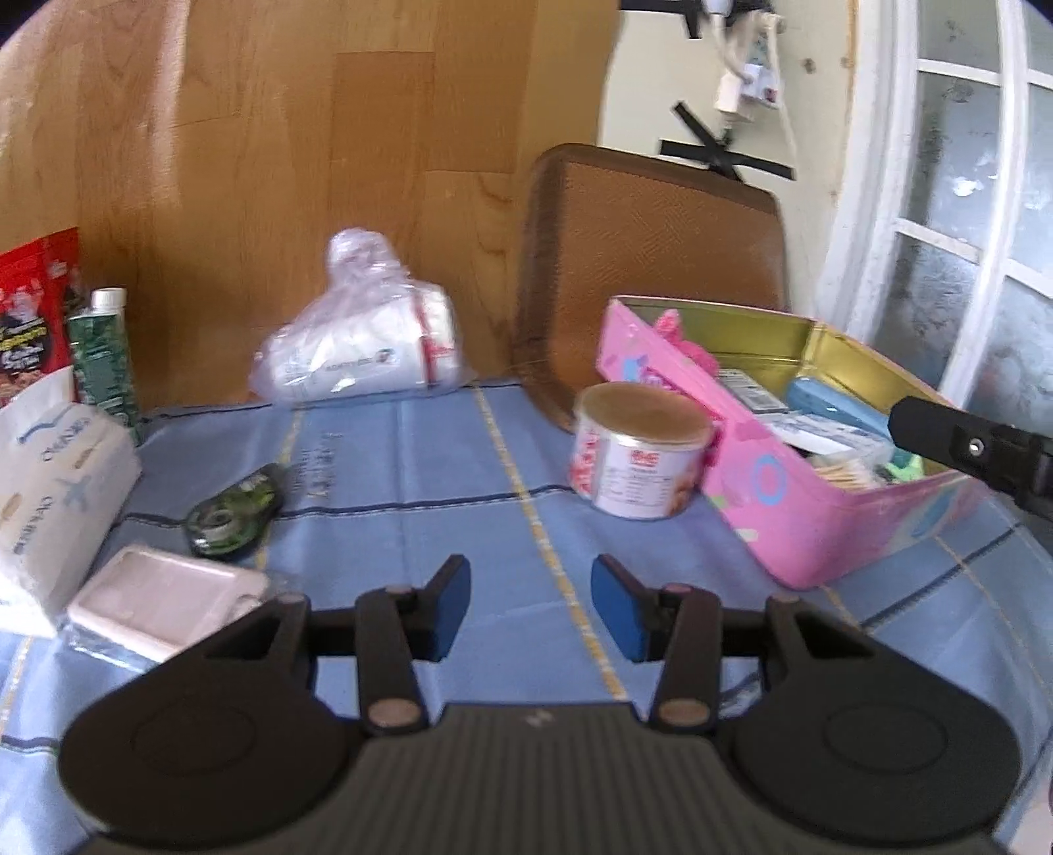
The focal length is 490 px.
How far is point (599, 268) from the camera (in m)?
0.455
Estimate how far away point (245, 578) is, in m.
0.197
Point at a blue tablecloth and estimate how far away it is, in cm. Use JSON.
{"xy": [409, 474], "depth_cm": 30.8}
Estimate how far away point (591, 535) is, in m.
0.272
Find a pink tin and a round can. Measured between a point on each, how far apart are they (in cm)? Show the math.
Pink tin: at (810, 527), depth ≈ 22.6 cm
Round can: at (639, 454), depth ≈ 26.7 cm
Gap in the image plane ≈ 9.4 cm
Depth gap = 26.7 − 22.6 = 4.1 cm
Straight-line distance = √(gap in the image plane² + depth gap²) = √(9.4² + 4.1²) = 10.3 cm
